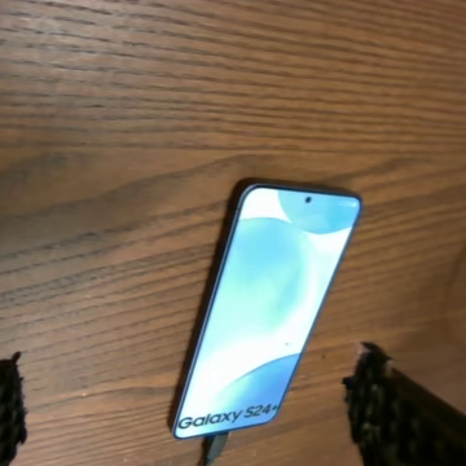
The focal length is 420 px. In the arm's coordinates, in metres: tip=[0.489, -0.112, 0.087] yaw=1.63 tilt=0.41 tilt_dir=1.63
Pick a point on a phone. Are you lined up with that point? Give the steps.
Phone: pixel (290, 227)
Going straight down, the gripper lands at: (83, 225)
Error right in the image ~ 0.097 m
Error up in the image ~ -0.014 m
Image right, in the arm's axes = (cos(yaw), sin(yaw)) = (cos(1.63), sin(1.63)) = (-0.059, 0.998)
Image up, in the arm's axes = (-sin(yaw), cos(yaw)) = (-0.998, -0.059)
Move = error right * image right + error up * image up = 0.097 * (-0.059, 0.998) + (-0.014) * (-0.998, -0.059) = (0.008, 0.098) m
Goal = tip + move = (0.489, -0.112) + (0.008, 0.098) = (0.497, -0.014) m
Distance to move = sqrt(0.008**2 + 0.098**2) = 0.098 m
Lined up (within 0.02 m)? 0.098 >= 0.02, so no
